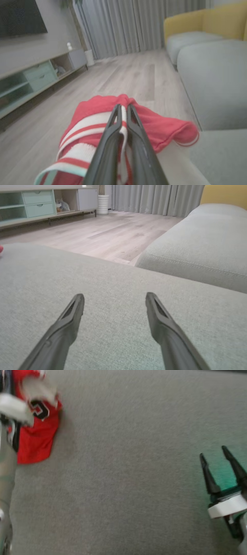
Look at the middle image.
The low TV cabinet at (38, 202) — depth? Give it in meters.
Around 1.91 meters.
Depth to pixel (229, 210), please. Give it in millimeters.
It's 1533 millimeters away.
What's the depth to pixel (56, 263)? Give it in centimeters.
Maybe 33 centimeters.
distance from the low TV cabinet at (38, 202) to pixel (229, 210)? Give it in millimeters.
roughly 2163 millimeters
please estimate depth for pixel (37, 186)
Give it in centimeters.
Around 219 centimeters.
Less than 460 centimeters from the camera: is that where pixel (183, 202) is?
yes
